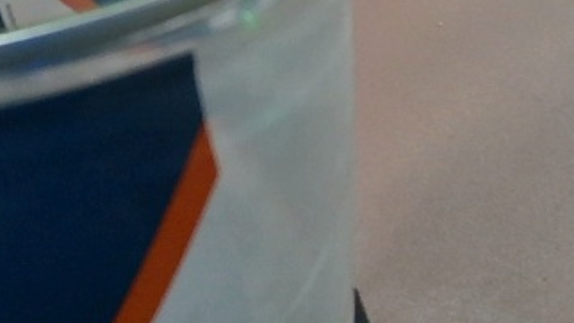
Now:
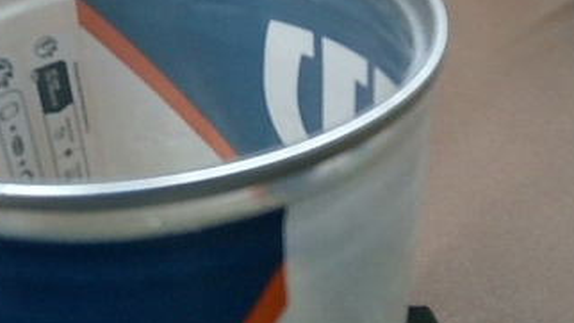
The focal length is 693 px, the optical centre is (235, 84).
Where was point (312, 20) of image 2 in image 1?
moved
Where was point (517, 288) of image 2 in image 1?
[522, 246]
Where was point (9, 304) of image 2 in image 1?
on the gripper
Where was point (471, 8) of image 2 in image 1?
out of view
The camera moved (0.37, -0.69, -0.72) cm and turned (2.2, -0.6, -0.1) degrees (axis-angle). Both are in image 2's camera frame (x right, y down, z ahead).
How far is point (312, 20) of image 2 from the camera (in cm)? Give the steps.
In image 1: it moved, so can't triangulate
Depth by eye ≈ 14.4 cm
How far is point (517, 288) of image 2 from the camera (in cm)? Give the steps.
In image 1: (522, 246)
Lens distortion: small
With the camera's turn undone = (522, 246) rotated by (-2.2, 0.6, 0.1) degrees = (533, 276)
Disparity in x = 533 - 517 = 16 px
Pixels from centre = 533 - 235 = 298 px
Depth = (focal length × move right - pixels from centre × move ahead) / disparity = (693 × 0.37 - 298 × (-0.72)) / 16 = (256.41 - (-214.56)) / 16 = 470.97 / 16 = 29.4 cm
